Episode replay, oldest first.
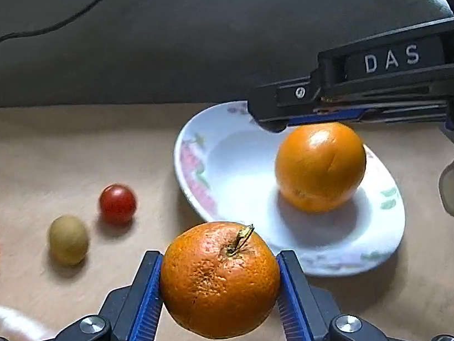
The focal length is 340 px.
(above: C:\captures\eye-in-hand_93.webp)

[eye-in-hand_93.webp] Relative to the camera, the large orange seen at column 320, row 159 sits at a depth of 210 millimetres.
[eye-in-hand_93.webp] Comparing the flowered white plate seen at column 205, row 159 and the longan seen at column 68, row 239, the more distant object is the flowered white plate.
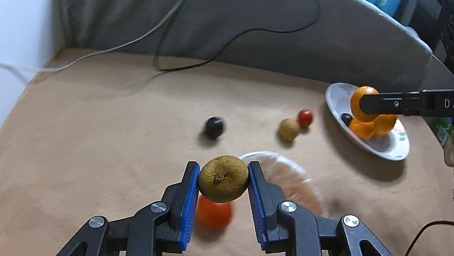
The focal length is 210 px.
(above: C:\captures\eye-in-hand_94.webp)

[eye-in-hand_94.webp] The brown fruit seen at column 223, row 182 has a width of 26 millimetres.
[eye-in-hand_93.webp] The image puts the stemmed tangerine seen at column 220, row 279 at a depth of 96 millimetres.
